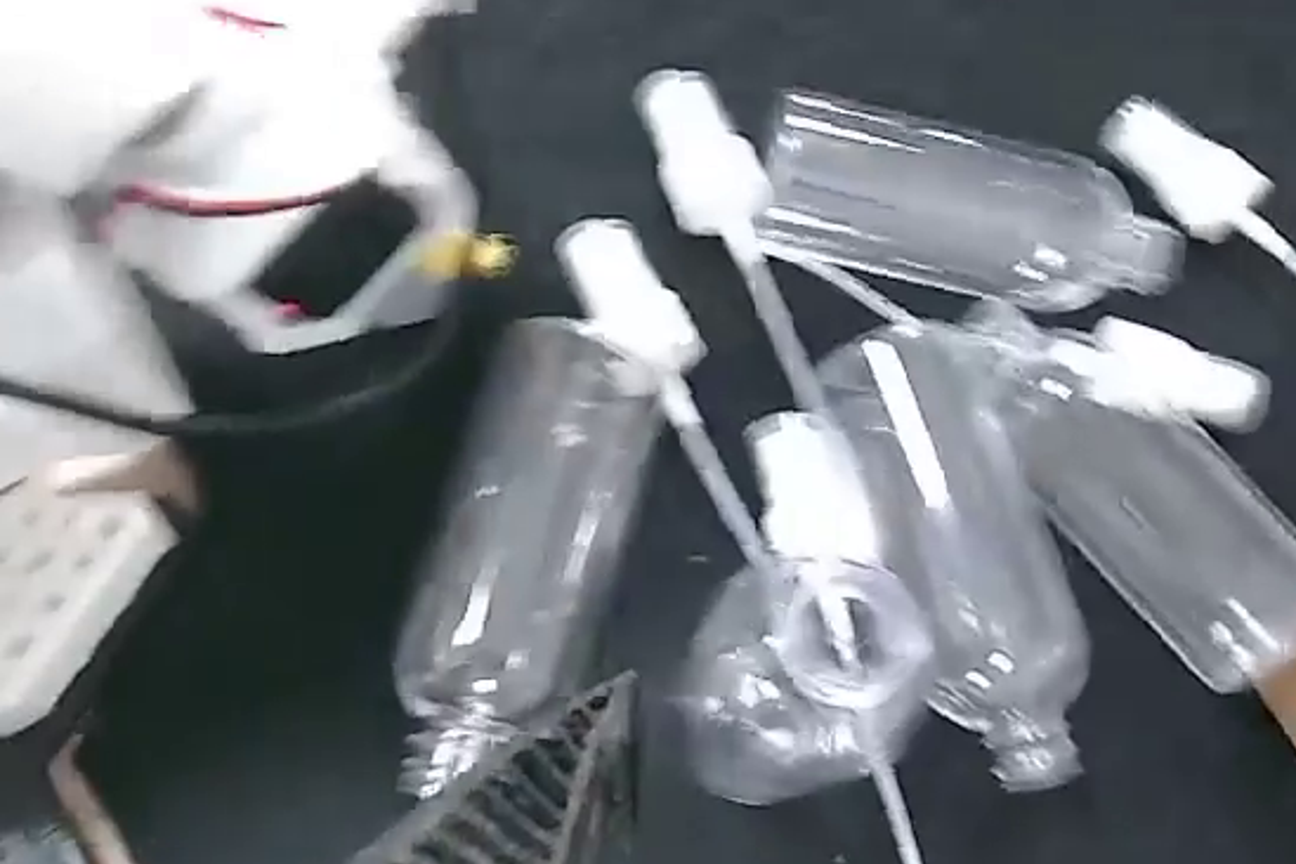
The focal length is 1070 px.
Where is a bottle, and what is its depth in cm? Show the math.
Pixel: (884, 192)
Edge pixels: (765, 165), (1178, 258)
Apparent size = √((1178 - 765)² + (258 - 165)²) = 423 px
True size ≈ 12.1 cm
Distance from the camera = focal length · true size / apparent size = 1070 · 12.1 / 423 = 30.6 cm
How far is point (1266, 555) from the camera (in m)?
0.260
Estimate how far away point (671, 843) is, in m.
0.251
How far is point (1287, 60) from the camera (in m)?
0.329
